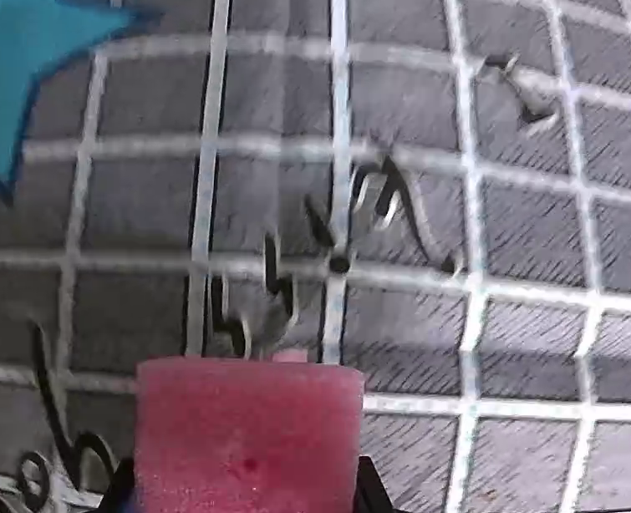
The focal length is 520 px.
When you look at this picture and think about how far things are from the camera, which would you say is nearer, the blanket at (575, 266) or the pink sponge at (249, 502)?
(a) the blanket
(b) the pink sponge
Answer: b
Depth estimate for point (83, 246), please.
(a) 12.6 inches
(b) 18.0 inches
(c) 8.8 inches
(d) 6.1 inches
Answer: d
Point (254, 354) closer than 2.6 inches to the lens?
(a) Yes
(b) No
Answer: b
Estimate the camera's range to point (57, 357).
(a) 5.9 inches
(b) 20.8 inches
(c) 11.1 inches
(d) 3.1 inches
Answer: a
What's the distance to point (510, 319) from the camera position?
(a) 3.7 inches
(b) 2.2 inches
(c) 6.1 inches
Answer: c
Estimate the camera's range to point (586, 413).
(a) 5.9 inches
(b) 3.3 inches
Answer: a
